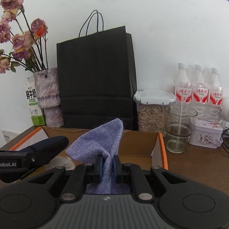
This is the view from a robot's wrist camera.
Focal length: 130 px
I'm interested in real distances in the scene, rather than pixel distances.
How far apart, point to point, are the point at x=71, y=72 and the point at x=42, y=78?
That's roughly 4.9 inches.
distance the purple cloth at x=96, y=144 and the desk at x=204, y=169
10.3 inches or so.
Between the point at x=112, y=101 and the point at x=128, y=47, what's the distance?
Estimated: 6.3 inches.
